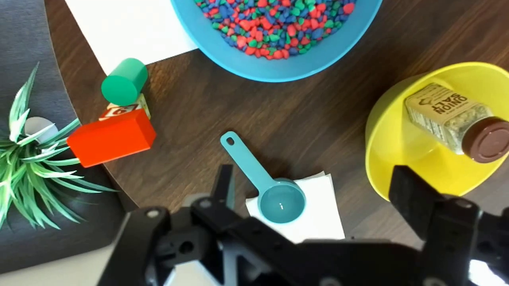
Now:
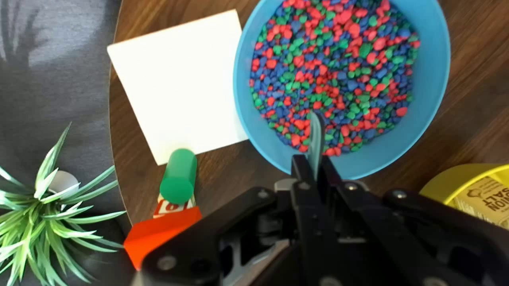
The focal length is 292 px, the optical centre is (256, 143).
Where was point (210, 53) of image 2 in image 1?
out of view
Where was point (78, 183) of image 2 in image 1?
[55, 128]
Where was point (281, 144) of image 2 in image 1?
[227, 47]
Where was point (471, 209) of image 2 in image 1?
[421, 117]
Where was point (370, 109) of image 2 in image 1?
[315, 5]
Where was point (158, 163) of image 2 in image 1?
[106, 73]
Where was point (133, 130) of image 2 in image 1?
[75, 37]
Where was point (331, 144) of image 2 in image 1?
[278, 46]
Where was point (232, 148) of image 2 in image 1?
[183, 58]
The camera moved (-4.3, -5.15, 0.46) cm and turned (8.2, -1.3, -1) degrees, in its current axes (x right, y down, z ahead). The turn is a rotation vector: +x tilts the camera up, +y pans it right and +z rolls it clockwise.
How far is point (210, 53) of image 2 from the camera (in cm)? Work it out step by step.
Same point in image 1: out of view, so can't triangulate
Depth ~ 27.5 cm
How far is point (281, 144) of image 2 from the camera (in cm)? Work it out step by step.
Same point in image 1: (227, 47)
Lens distortion: small
Corrected for the turn = (227, 47) rotated by (-8.2, 1.3, 1) degrees = (236, 91)
Parallax in y = 91 - 144 = -53 px
Pixels from centre = 91 - 143 = -52 px
Depth = (focal length * move down - pixels from centre * move ahead) / parallax = (292 * (-5.15) - (-52) * 0.46) / (-53) = (-1503.8 - (-23.92)) / (-53) = -1479.88 / (-53) = 27.9 cm
